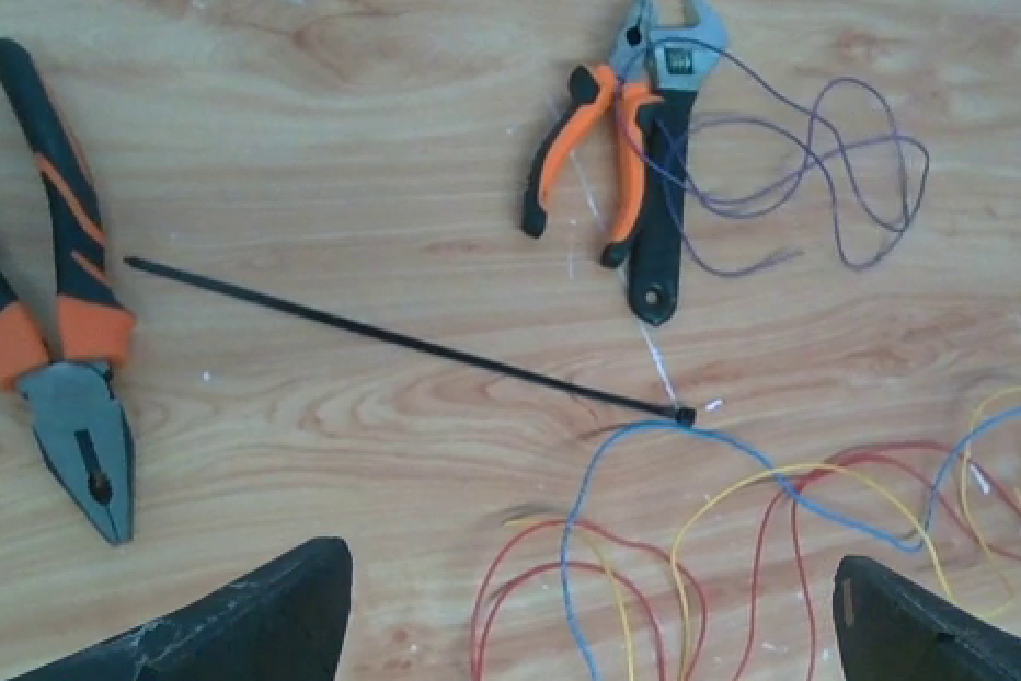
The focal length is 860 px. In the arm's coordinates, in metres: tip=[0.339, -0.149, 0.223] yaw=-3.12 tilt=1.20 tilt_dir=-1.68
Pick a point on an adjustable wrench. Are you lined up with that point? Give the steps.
Adjustable wrench: at (656, 248)
Where the gripper would land if lowered vertically: (433, 653)
Error right in the image ≈ 0.090 m
Error up in the image ≈ 0.194 m
Image right, in the arm's axes = (cos(yaw), sin(yaw)) = (cos(-3.12), sin(-3.12)) = (-1.000, -0.022)
Image up, in the arm's axes = (-sin(yaw), cos(yaw)) = (0.022, -1.000)
Move = error right × image right + error up × image up = 0.090 × (-1.000, -0.022) + 0.194 × (0.022, -1.000) = (-0.086, -0.196) m
Target = tip + move = (0.339, -0.149) + (-0.086, -0.196) = (0.253, -0.345) m
Length of the move = √((-0.086)² + (-0.196)²) = 0.214 m
Lined up (within 0.02 m)? 0.214 ≥ 0.02, so no
